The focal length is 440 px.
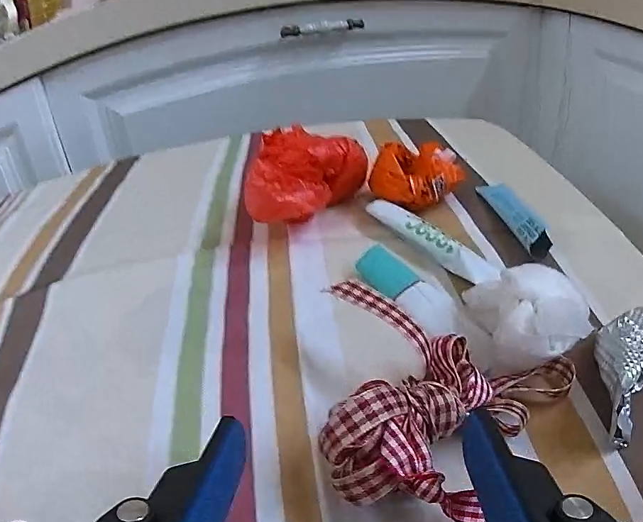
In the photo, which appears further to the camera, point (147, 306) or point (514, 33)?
point (514, 33)

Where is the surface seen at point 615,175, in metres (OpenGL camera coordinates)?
(0.476, 0.156, -0.589)

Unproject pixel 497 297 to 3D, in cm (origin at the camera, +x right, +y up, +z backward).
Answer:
(6.2, -1.2, -14.5)

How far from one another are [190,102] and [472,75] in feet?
1.49

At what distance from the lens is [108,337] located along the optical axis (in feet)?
0.64

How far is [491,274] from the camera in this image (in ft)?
0.63

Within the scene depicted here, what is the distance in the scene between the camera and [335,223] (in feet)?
0.83

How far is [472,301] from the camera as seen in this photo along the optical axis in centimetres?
15.7

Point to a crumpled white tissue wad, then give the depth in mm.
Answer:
(531,309), 135 mm

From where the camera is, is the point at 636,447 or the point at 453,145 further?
the point at 453,145

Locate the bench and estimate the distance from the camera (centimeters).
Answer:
(62,376), 17.6 centimeters

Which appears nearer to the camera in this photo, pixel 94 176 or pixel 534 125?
pixel 94 176

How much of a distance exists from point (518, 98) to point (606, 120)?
0.595ft

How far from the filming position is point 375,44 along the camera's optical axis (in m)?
0.59

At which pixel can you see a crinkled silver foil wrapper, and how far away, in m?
[623, 367], 0.116 m

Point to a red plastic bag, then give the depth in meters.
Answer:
[301,171], 0.235 meters

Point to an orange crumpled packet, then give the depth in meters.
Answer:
(414, 171), 0.248 meters

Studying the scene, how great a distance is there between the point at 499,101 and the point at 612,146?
0.718 feet

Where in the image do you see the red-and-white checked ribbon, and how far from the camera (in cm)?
(404, 419), 11.5 cm

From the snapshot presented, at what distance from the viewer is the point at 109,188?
0.36m

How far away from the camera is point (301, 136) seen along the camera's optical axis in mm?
254

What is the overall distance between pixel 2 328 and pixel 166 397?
5.59 inches

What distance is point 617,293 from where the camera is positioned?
0.18 meters
